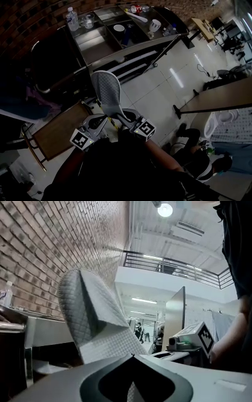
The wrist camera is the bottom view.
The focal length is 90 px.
**Question:** Is the spot at pixel x=57, y=315 farther from the camera than the slipper @ x=89, y=317? Reply YES or NO.
**Answer:** YES

**Question:** Is the spot at pixel x=99, y=306 farther from the camera than the spot at pixel x=189, y=328? Reply YES or NO.
**Answer:** NO

**Question:** Is the spot at pixel x=108, y=285 farther from the camera than the spot at pixel x=51, y=297? Reply YES or NO.
**Answer:** YES

**Question:** Is the spot at pixel x=82, y=263 farther from the camera than the spot at pixel x=192, y=317? Reply YES or NO.
**Answer:** NO

